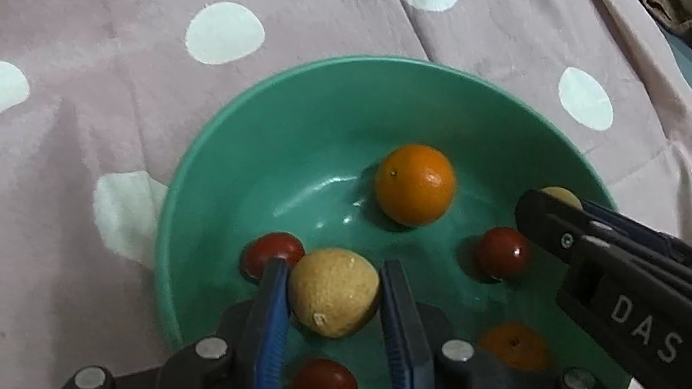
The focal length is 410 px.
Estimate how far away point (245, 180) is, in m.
0.190
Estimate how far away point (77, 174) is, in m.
0.191
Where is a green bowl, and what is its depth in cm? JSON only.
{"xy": [291, 157], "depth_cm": 21.3}
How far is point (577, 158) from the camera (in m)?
0.186
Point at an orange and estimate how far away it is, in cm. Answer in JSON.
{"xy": [413, 178], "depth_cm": 21.0}
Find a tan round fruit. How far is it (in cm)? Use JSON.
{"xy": [332, 283], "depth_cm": 10.5}
